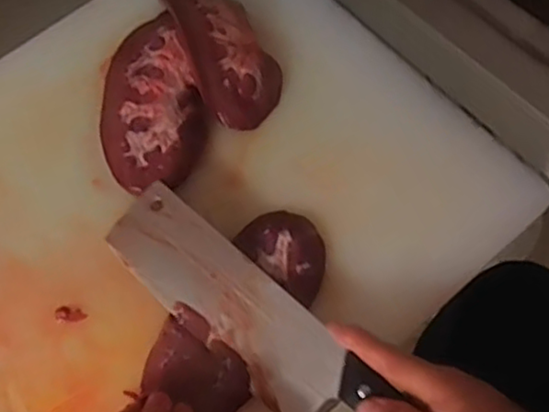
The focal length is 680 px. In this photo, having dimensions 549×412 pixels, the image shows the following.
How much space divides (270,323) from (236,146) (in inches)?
5.90

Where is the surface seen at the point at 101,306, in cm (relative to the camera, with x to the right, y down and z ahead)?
(-12.4, 7.2, 48.8)

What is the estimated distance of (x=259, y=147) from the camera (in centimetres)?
54.3

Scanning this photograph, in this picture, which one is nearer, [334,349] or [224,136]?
[334,349]

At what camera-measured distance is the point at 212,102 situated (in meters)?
0.542

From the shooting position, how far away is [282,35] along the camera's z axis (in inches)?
22.81

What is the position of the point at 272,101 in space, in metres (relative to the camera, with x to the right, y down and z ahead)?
(-0.001, -0.086, 0.554)

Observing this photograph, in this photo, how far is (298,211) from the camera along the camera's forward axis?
0.520 metres

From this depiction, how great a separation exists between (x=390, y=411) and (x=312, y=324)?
3.15 inches

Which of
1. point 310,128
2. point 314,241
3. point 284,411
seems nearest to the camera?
point 284,411

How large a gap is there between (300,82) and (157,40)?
0.125 m

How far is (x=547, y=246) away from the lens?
1.426 meters

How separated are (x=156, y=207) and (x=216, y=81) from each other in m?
0.116

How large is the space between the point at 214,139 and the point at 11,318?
201mm

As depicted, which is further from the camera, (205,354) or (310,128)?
(310,128)

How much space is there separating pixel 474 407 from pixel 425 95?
26.7cm

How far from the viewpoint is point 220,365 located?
458 mm

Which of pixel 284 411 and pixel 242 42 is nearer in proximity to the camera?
pixel 284 411

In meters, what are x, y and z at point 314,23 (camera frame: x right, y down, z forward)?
(0.034, -0.158, 0.583)

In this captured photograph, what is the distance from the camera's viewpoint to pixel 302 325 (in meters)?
0.463

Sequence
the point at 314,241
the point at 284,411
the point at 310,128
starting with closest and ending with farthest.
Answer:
the point at 284,411 < the point at 314,241 < the point at 310,128

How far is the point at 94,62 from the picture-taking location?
57.3cm

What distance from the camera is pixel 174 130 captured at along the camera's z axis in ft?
1.752
